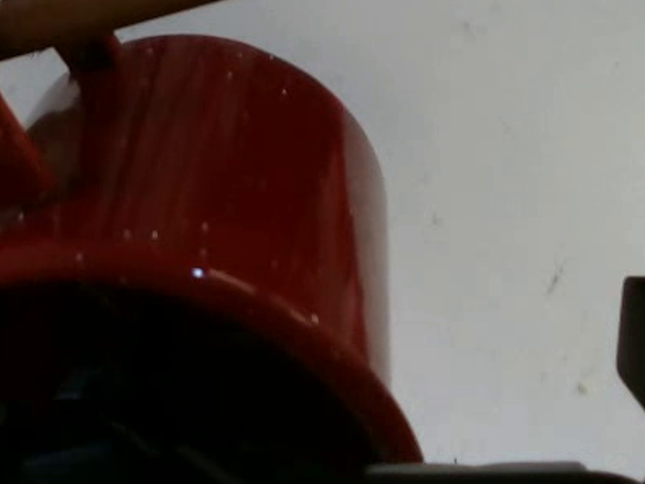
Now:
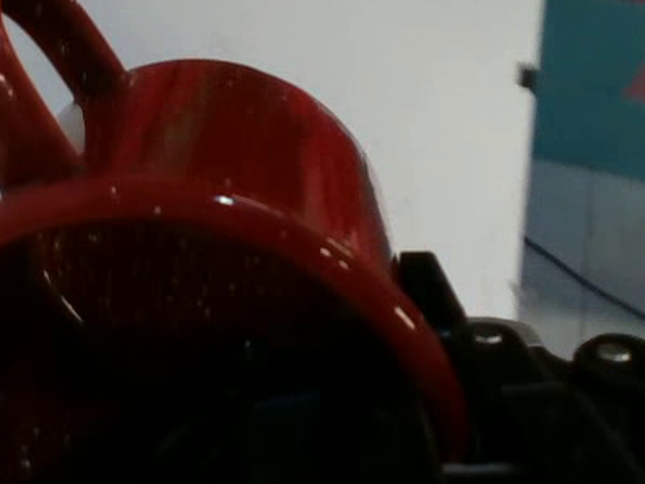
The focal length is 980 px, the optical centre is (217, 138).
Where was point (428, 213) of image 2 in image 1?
out of view
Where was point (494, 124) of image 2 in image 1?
out of view
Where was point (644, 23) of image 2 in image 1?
out of view
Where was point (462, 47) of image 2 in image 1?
out of view
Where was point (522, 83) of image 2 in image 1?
out of view
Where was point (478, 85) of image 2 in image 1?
out of view
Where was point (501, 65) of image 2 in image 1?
out of view
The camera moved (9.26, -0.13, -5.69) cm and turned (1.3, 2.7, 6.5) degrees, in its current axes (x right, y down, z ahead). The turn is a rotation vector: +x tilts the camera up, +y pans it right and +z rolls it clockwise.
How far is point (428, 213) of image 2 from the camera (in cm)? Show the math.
Match in image 1: out of view, so can't triangulate
Depth ~ 50.2 cm
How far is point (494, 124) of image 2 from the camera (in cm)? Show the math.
Match in image 1: out of view, so can't triangulate
Depth ~ 52.6 cm
